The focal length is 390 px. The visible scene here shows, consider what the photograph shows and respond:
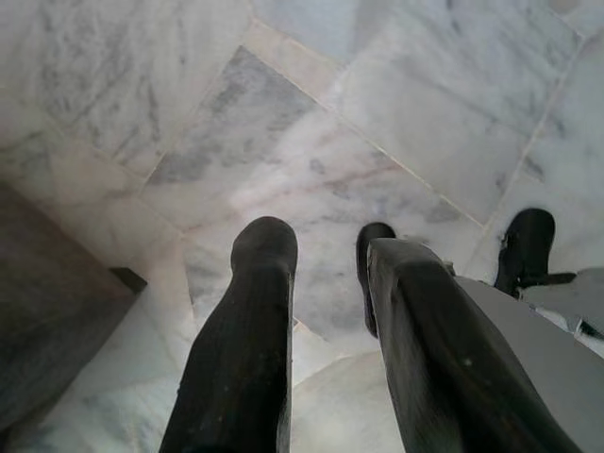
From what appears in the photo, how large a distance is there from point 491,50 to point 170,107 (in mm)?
517

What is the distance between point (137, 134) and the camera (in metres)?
0.642

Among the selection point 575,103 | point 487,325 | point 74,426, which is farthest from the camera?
point 74,426

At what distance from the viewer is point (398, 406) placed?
81 millimetres

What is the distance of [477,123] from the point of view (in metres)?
0.600

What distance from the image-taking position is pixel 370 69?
0.601m

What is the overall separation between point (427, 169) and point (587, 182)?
251mm

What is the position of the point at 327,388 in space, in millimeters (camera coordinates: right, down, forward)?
(39, 281, 662)

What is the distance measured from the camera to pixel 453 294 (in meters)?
0.067

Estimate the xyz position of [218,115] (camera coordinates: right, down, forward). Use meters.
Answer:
(-0.141, -0.180, 0.627)

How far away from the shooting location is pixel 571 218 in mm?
606

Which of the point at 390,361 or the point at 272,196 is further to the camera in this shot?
the point at 272,196

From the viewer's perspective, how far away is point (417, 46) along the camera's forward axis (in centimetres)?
59.4

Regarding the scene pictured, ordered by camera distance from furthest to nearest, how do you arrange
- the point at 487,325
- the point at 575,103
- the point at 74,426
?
the point at 74,426
the point at 575,103
the point at 487,325

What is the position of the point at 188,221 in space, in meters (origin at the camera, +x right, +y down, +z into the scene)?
(-0.197, -0.007, 0.651)

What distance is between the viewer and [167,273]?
26.21 inches

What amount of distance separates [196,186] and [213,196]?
0.034 m

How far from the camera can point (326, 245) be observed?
0.636m

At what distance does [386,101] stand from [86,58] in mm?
501

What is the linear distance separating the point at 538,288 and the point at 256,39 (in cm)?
55.3

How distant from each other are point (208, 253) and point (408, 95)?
41.6cm

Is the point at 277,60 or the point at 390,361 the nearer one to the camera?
the point at 390,361
